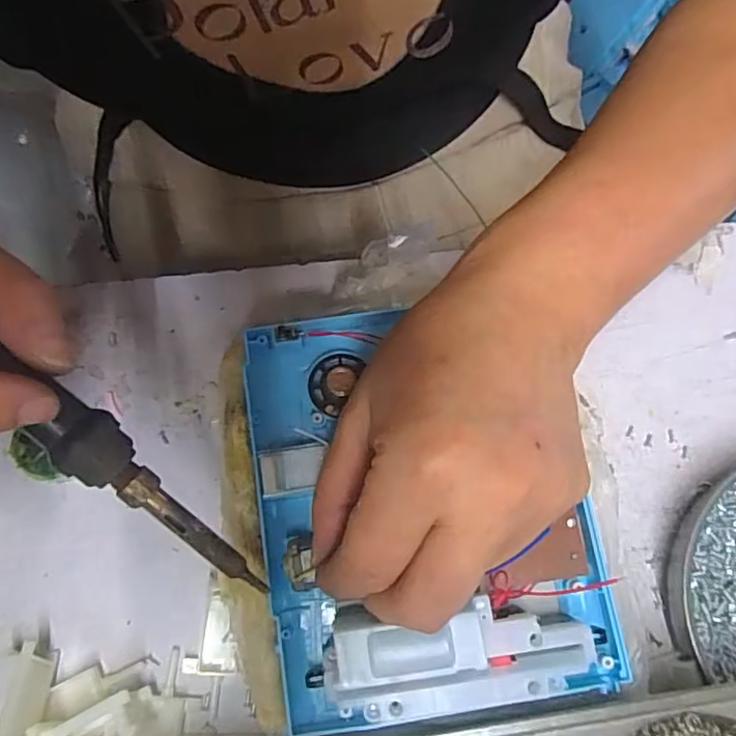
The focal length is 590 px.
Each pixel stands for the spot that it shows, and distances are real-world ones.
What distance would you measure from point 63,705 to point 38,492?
0.311 ft

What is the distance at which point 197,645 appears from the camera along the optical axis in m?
0.256

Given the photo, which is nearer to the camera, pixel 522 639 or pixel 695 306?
pixel 522 639

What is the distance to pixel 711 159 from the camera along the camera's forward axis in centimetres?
22.9

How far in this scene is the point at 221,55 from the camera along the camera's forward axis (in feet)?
0.768

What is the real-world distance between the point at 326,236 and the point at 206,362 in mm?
129

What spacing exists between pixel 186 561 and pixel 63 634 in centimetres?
6.1

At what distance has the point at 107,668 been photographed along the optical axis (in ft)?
0.824

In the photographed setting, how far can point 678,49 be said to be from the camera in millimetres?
243

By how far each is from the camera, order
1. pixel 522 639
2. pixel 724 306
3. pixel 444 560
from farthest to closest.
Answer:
pixel 724 306 > pixel 522 639 > pixel 444 560

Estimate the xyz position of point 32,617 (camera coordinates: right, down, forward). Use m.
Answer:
(-0.152, 0.113, 0.257)

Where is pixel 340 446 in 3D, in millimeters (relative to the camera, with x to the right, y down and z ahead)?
(-10, 28, 207)

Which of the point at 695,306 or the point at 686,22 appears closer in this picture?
the point at 686,22

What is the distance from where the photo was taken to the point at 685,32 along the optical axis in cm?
24.3

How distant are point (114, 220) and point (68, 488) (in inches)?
9.09

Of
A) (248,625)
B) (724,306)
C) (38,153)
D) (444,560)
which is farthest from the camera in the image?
(38,153)

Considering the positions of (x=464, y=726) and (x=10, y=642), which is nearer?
(x=464, y=726)

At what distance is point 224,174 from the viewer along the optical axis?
1.237ft

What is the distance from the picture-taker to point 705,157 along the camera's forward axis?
0.227 metres

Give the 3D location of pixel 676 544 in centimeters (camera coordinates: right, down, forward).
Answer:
(14.3, 8.3, 27.1)

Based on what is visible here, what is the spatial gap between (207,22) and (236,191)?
0.166 meters

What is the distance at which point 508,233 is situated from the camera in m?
0.215

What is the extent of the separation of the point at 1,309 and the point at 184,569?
0.148 metres
